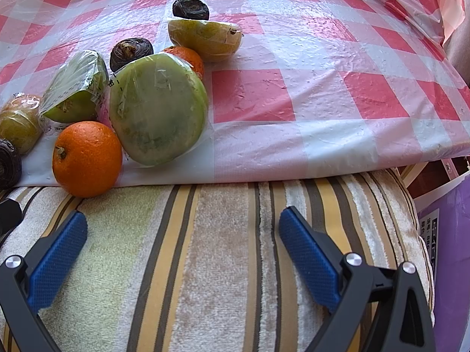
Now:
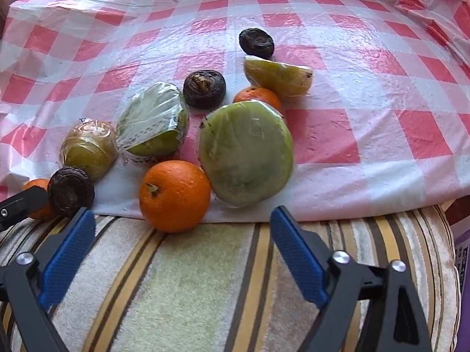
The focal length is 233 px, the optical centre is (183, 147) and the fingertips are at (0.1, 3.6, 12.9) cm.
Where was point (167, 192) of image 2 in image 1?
[73, 153]
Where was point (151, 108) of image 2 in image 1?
[71, 74]
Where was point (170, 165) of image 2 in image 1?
[77, 125]
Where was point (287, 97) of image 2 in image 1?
[212, 56]
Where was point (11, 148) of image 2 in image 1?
out of view
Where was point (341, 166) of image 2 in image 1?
[272, 123]
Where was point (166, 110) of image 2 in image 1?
[83, 73]
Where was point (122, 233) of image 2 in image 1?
[44, 202]
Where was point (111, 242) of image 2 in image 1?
[34, 213]
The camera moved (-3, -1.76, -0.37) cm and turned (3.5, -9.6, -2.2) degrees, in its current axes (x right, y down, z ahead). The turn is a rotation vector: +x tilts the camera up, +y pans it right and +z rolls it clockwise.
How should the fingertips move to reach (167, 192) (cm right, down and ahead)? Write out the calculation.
In image 1: (73, 153)
Lens distortion: too large to triangulate
Depth by eye ≈ 12.6 cm
Right of the camera = (x - centre x) × depth / focal length = (167 - 183) × 12.6 / 233 = -0.9 cm
Down from the camera = (y - centre y) × depth / focal length = (192 - 147) × 12.6 / 233 = 2.4 cm
From the fingertips = (right, down, depth) - fingertips = (-0.9, 2.4, 12.6) - (0.1, 3.6, 12.9) = (-1.0, -1.2, -0.3) cm
Between the fingers? maybe
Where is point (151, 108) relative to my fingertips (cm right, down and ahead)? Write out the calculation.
In image 1: (71, 74)
Lens distortion: too large to triangulate
Depth by eye ≈ 17.2 cm
Right of the camera = (x - centre x) × depth / focal length = (151 - 183) × 17.2 / 233 = -2.4 cm
Down from the camera = (y - centre y) × depth / focal length = (108 - 147) × 17.2 / 233 = -2.9 cm
From the fingertips = (right, down, depth) - fingertips = (-2.4, -2.9, 17.2) - (0.1, 3.6, 12.9) = (-2.5, -6.5, 4.3) cm
Between the fingers? no
